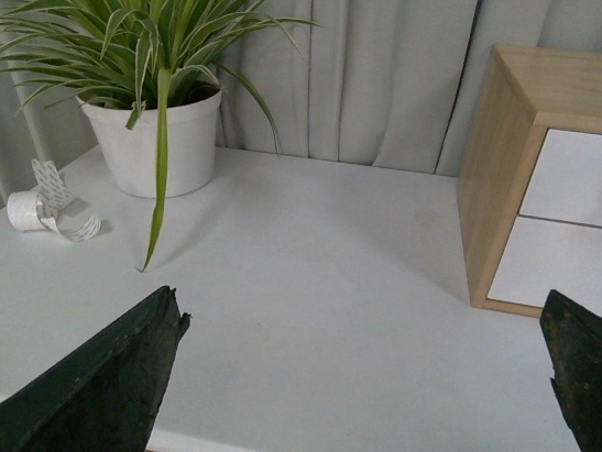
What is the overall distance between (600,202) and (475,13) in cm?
31.1

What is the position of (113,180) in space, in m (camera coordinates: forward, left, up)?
(0.616, 0.259, 0.063)

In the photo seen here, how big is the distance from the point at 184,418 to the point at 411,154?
49.5cm

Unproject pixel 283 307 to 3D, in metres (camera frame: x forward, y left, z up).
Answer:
(0.443, 0.017, -0.082)

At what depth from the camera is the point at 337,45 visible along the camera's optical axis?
586 mm

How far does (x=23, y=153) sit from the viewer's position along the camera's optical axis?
0.777 meters

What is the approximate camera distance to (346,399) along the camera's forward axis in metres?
0.357

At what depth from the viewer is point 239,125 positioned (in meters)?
0.717

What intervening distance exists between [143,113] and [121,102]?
4.1 centimetres

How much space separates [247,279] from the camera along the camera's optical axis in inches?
18.72

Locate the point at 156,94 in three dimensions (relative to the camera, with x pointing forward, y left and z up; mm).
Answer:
(498, 162, 149)

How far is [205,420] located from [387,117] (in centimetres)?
47.9

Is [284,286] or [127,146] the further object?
[127,146]

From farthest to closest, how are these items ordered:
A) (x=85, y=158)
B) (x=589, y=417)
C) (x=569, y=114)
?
(x=85, y=158), (x=569, y=114), (x=589, y=417)

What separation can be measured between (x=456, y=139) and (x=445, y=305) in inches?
11.35

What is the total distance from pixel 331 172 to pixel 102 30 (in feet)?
1.175

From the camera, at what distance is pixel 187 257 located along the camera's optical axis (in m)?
0.501

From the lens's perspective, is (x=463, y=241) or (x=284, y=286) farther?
(x=463, y=241)

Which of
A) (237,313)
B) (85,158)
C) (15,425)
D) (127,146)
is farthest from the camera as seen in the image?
(85,158)

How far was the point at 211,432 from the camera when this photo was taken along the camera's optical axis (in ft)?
1.084

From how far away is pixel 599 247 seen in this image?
37.2 cm

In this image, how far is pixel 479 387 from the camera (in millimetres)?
367
